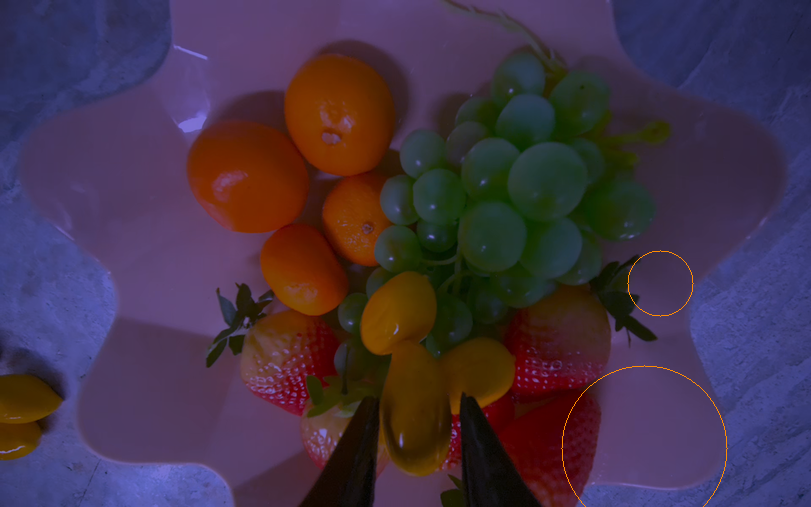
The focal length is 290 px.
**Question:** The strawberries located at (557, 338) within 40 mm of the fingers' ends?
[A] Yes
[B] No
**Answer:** [B]

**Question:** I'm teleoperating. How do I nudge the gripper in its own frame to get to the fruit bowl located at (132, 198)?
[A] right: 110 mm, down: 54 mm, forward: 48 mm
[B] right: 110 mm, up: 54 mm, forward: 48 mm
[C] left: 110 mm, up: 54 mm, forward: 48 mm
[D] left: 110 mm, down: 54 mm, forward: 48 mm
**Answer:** [C]

